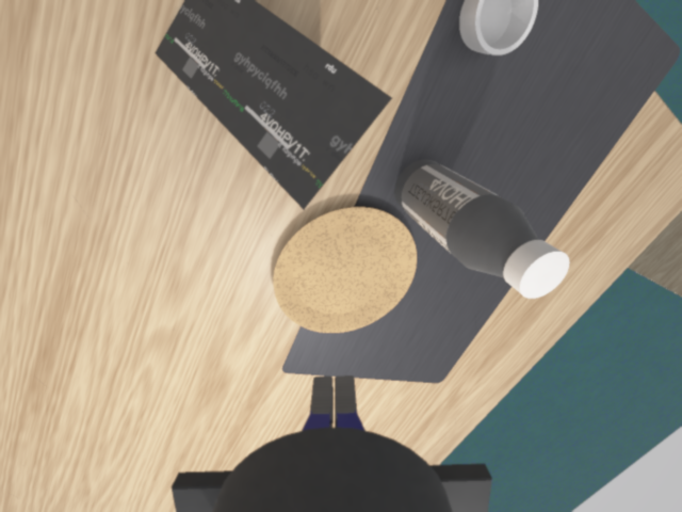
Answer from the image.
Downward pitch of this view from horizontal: 55°
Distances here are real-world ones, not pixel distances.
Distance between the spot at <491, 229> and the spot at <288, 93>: 133 millimetres
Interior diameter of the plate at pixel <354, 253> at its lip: 135 millimetres
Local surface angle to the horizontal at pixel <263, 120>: 55°
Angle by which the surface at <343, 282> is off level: 0°
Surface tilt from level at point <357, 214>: 26°
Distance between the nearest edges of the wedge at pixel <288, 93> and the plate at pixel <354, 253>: 65 millimetres
